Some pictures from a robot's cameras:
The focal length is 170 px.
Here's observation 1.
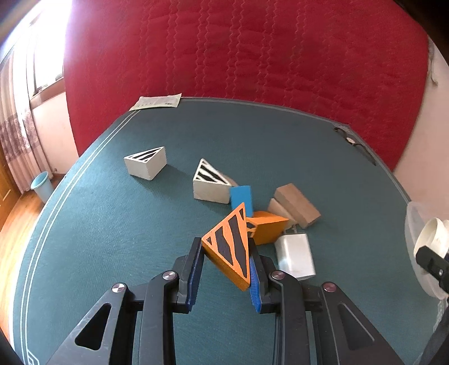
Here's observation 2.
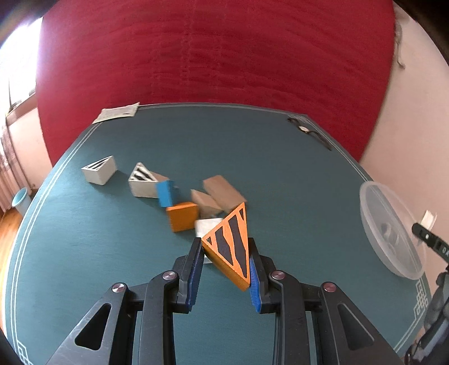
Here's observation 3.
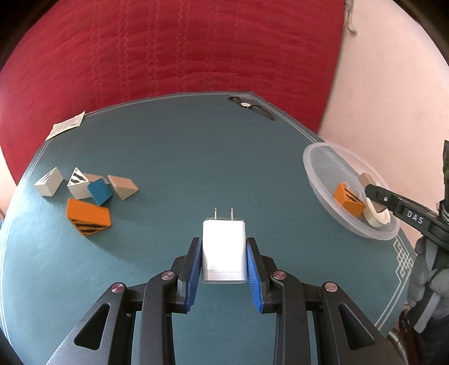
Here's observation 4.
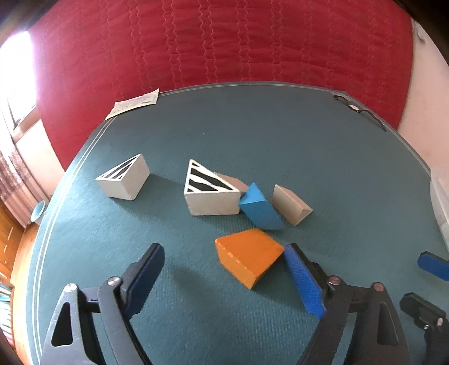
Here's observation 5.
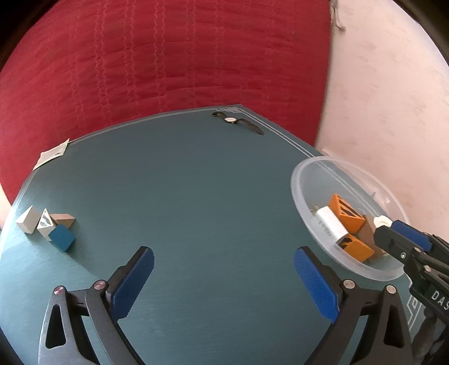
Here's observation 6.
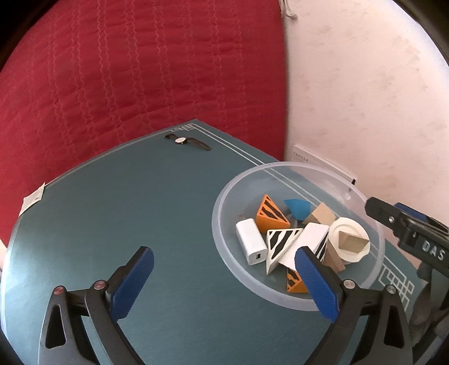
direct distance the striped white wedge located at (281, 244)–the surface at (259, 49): 780 millimetres
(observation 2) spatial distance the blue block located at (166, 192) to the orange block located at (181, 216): 35 millimetres
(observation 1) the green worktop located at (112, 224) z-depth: 165 millimetres
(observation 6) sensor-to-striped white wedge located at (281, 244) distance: 162 millimetres
